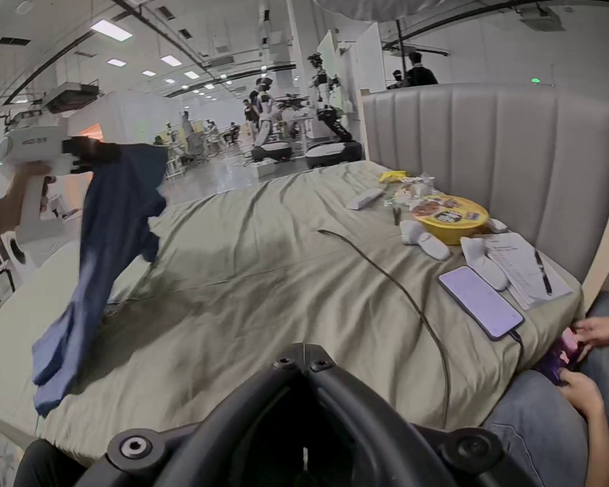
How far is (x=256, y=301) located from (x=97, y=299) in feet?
0.981

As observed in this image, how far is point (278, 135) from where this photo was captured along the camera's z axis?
14.113 feet

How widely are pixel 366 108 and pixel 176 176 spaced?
5.424 metres

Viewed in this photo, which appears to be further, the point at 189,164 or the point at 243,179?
the point at 189,164

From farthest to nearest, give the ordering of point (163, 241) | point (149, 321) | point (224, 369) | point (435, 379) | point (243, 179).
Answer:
point (243, 179) → point (163, 241) → point (149, 321) → point (224, 369) → point (435, 379)

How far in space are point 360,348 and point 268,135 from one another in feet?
13.654

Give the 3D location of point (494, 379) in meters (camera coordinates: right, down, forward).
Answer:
(0.244, 0.176, 0.220)

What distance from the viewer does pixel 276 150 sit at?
3879 millimetres

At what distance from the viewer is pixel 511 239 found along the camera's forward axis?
417 mm

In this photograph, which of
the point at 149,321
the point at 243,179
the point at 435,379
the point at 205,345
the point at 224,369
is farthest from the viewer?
the point at 243,179

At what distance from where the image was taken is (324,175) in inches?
42.37

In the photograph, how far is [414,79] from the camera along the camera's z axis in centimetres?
309.6

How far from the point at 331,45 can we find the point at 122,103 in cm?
589.9

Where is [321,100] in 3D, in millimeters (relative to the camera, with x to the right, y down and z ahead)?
(201, -1655, 2529)

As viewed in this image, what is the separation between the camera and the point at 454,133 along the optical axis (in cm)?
56.5

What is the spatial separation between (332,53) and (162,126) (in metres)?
5.489

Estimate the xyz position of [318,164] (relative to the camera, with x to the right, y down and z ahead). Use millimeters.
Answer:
(174, -960, 2859)

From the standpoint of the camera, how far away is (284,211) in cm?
77.3

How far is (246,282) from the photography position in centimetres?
48.4

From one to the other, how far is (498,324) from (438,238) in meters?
0.230

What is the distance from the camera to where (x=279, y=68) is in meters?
6.002

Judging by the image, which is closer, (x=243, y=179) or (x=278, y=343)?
(x=278, y=343)

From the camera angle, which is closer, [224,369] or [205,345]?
[224,369]
